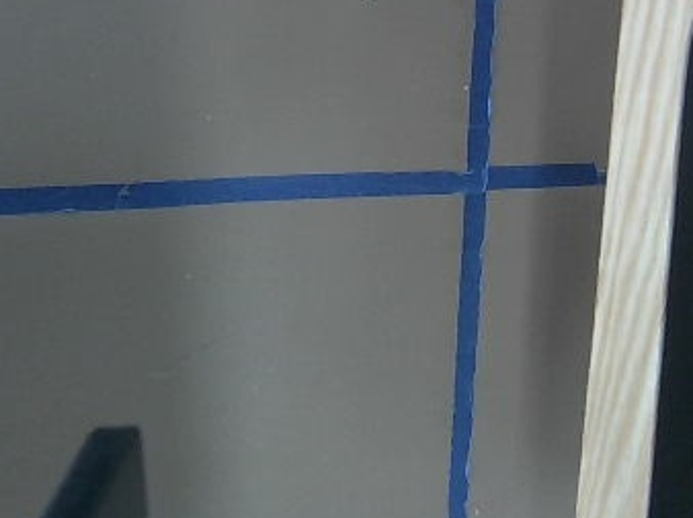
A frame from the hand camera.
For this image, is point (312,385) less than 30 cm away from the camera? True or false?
false
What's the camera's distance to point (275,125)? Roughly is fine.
36 cm
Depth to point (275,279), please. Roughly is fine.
38 cm
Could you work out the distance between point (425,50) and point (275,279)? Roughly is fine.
11 cm
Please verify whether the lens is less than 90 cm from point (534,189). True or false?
true
